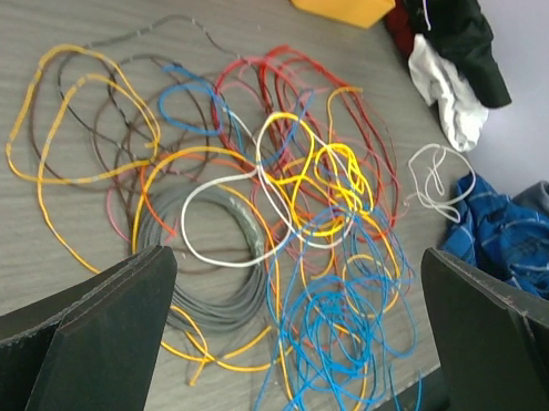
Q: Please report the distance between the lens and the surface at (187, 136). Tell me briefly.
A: 15.3 inches or so.
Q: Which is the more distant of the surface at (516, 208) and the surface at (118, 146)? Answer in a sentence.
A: The farther one is the surface at (516, 208).
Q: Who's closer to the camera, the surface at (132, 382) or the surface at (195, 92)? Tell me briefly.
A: The surface at (132, 382).
